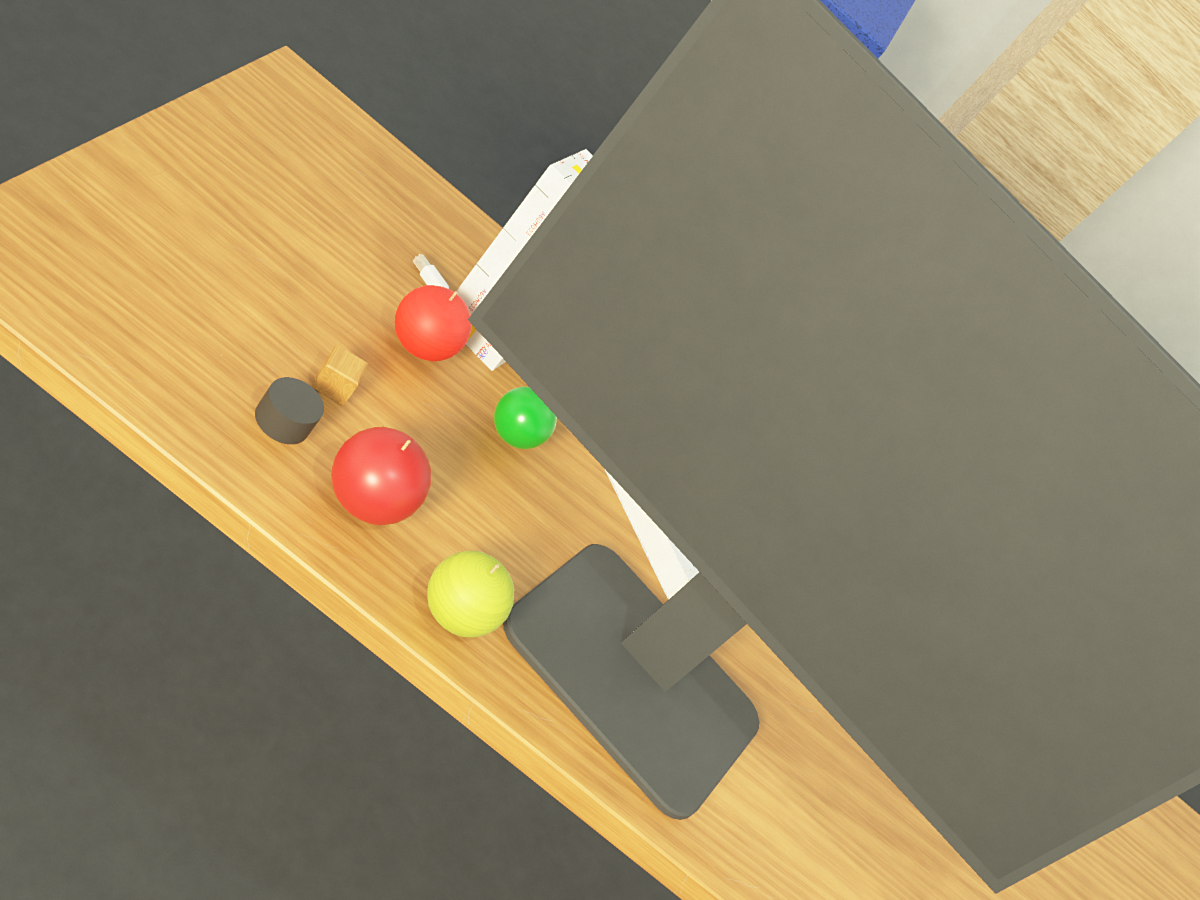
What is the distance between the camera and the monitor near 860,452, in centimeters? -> approx. 94.0 centimeters
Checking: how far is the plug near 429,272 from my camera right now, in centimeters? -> approx. 128.1 centimeters
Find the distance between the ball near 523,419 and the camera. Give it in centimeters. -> approx. 117.4 centimeters
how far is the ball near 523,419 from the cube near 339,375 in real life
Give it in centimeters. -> approx. 17.0 centimeters
